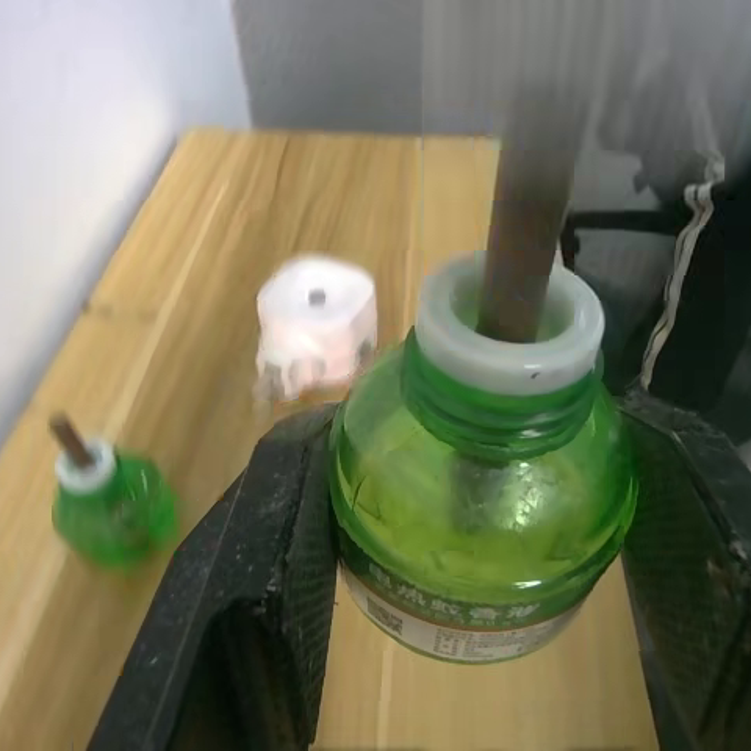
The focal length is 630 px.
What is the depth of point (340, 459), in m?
0.080
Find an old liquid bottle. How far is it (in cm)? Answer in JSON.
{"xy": [110, 504], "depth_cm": 24.8}
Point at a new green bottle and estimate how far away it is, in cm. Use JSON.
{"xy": [473, 531], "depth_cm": 7.2}
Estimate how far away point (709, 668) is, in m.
0.066
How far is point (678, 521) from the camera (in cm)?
7.1
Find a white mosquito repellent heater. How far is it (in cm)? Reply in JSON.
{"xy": [315, 319], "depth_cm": 30.9}
